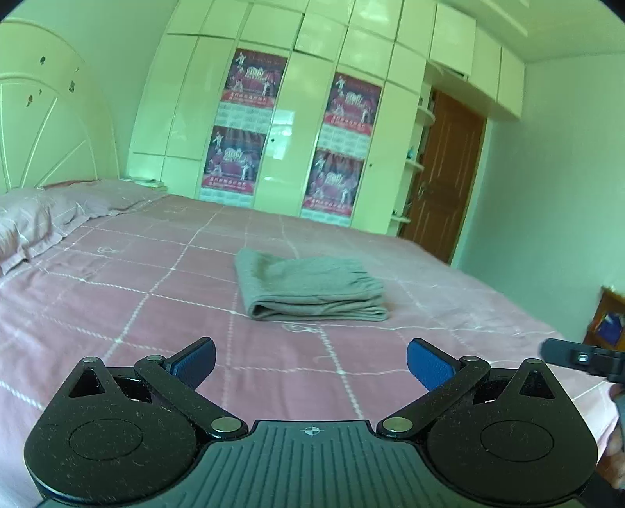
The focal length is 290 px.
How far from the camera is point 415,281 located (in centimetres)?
85.9

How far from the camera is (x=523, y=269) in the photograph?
6.847 ft

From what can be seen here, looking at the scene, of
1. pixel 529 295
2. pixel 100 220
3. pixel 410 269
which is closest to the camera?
pixel 100 220

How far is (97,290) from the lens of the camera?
1.274ft

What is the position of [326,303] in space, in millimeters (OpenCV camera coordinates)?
(28, 54, 513)

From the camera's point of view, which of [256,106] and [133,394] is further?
[256,106]

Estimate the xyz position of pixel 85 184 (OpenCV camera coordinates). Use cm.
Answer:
(-94.5, -36.9, 92.3)

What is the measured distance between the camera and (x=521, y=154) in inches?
82.48

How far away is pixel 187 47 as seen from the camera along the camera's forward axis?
4.624ft

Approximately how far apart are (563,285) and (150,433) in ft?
8.46

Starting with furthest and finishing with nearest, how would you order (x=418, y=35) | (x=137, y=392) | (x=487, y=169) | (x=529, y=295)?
(x=487, y=169)
(x=529, y=295)
(x=418, y=35)
(x=137, y=392)

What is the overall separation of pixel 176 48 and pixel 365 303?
6.688 feet

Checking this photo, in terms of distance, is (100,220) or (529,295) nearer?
(100,220)

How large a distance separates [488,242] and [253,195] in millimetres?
2256

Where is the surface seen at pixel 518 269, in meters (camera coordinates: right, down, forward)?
(1.850, -0.022, 2.141)

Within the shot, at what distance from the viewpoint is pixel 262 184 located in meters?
1.92

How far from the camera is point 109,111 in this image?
1.11 m

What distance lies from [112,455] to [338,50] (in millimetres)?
2272

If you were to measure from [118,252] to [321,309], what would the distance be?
462 millimetres

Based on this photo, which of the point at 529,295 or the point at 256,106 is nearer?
the point at 256,106

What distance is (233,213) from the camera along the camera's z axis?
4.040ft

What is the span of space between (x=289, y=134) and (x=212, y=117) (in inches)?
20.94

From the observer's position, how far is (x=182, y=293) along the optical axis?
0.47m
